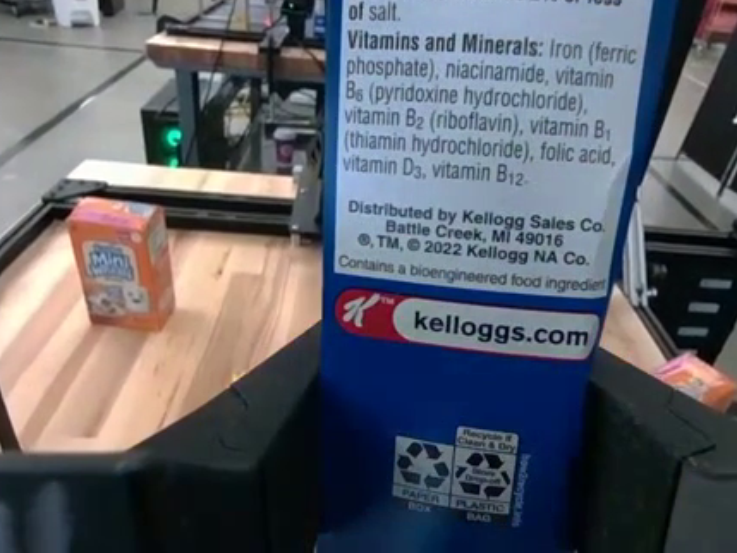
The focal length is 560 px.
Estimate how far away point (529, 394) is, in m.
0.07
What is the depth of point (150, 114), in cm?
215.9
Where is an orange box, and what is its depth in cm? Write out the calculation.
Pixel: (117, 227)
Endpoints: (79, 270), (169, 257)
Span in the image = √((169 − 79)² + (270 − 257)²) = 91 px
Actual span ≈ 8.1 cm
Distance from the camera = focal length × actual span / span in the image = 560 × 8.1 / 91 = 49.8 cm
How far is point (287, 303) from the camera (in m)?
0.62
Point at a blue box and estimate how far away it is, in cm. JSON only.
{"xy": [499, 31], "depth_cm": 6.5}
